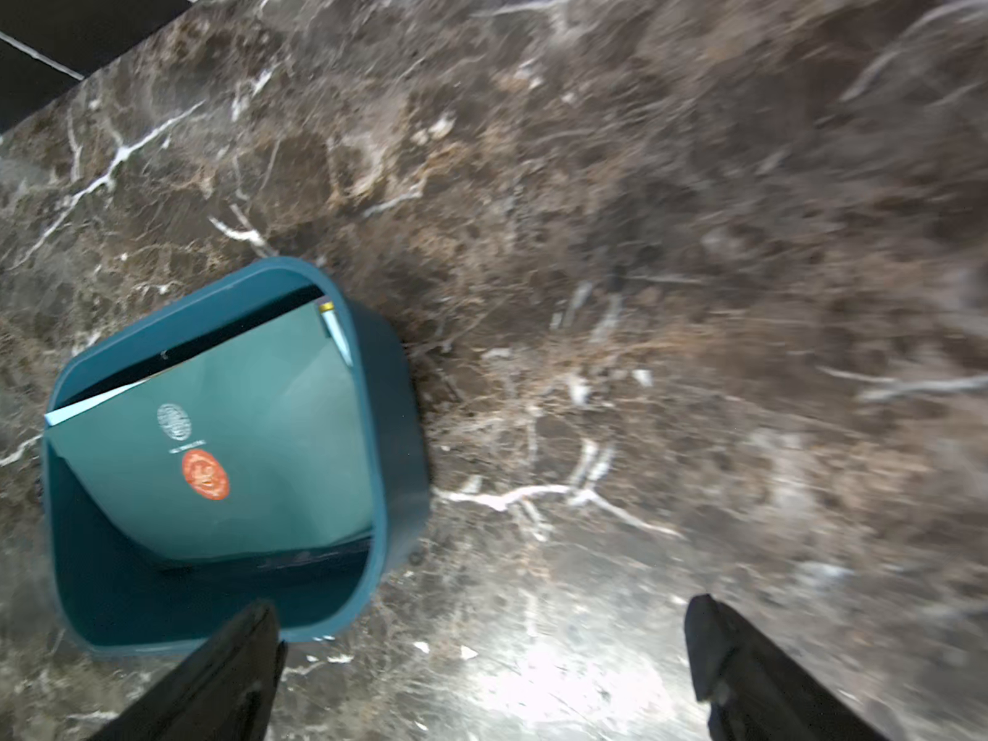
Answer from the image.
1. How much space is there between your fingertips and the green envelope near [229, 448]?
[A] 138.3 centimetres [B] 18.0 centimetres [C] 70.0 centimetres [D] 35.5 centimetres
[B] 18.0 centimetres
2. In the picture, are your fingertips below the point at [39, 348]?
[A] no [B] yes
[B] yes
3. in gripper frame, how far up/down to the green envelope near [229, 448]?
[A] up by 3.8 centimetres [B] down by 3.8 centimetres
[B] down by 3.8 centimetres
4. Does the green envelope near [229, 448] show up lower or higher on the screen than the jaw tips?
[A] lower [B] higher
[B] higher
